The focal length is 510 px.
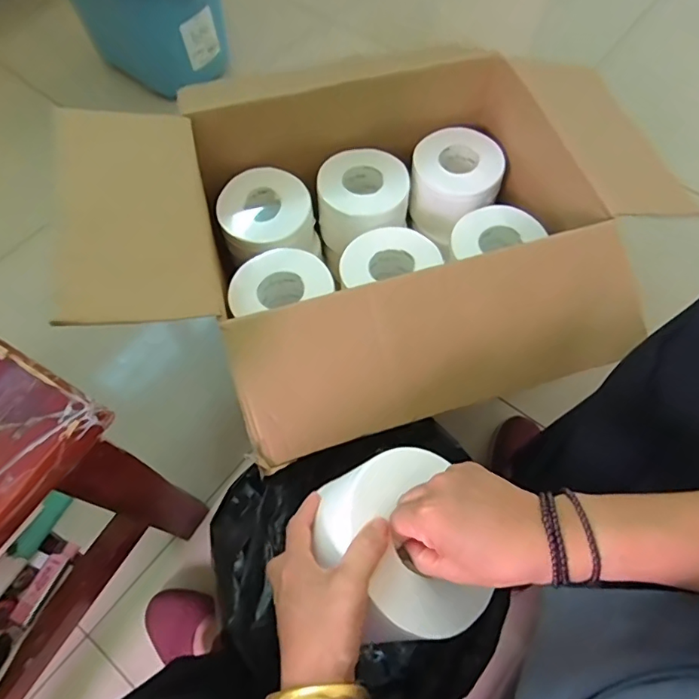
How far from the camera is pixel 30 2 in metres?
1.206

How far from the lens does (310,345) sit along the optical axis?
52.6cm

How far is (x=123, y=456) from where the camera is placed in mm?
443

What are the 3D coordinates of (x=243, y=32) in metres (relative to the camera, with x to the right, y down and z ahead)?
(-0.275, -0.824, 1.329)

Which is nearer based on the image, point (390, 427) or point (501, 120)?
point (390, 427)

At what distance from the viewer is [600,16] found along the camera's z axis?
120.7cm

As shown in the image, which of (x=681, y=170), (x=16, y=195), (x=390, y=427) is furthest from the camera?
(x=681, y=170)

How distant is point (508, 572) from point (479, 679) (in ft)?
0.805

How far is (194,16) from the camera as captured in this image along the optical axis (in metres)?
0.939

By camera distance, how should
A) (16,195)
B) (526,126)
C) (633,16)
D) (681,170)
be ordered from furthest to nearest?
(681,170)
(633,16)
(16,195)
(526,126)

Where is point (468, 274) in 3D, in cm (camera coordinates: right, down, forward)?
(12.7, -8.0, 54.8)

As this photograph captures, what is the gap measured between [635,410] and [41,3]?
59.19 inches

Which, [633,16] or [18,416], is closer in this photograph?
[18,416]

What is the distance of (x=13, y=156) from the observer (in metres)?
0.966

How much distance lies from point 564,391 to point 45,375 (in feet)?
2.063

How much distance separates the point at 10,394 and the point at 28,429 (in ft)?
0.110

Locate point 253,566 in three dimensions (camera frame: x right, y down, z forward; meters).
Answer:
(-0.085, 0.192, 0.452)

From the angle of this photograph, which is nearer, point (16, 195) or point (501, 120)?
point (501, 120)

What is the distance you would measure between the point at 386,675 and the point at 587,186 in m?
0.576

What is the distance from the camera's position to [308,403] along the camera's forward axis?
20.87 inches

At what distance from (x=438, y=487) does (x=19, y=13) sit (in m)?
1.481

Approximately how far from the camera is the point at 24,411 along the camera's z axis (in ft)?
1.159

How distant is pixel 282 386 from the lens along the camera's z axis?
524 mm
